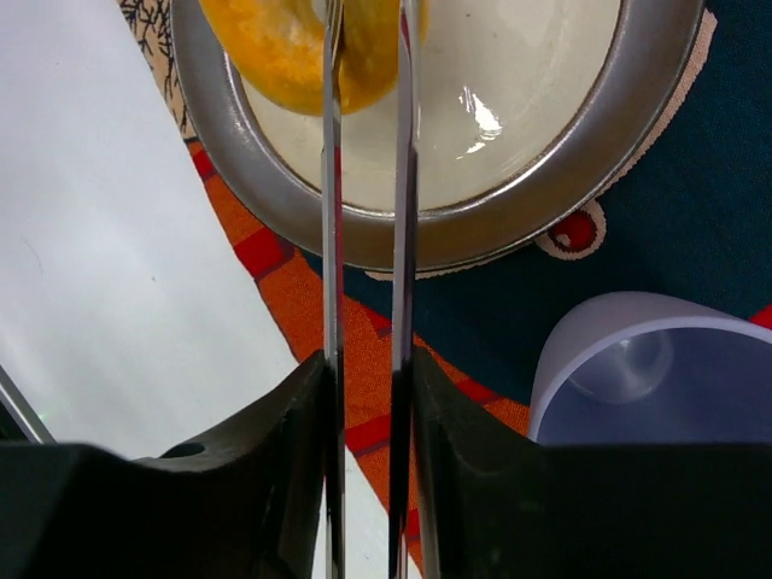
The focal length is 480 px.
**Locate the lilac cup with one point. Not visible? Then just say "null".**
x=651, y=362

**At which pixel can you see a plate, and how far away, in centimetres? Not visible? Then just say "null".**
x=578, y=181, 18.7 cm

